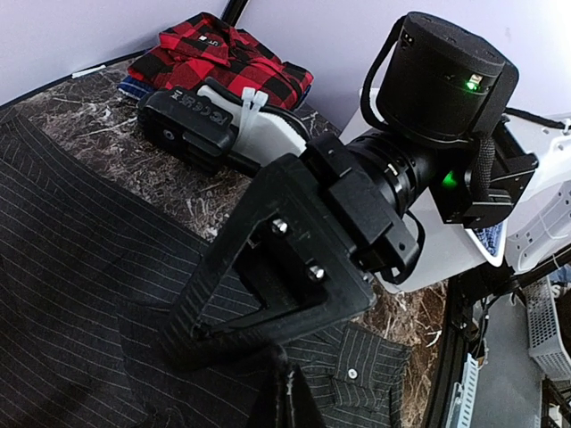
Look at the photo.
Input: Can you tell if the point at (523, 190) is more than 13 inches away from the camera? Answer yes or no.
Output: No.
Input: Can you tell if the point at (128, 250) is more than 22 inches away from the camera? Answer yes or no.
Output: No.
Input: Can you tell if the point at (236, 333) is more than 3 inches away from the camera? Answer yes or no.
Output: Yes.
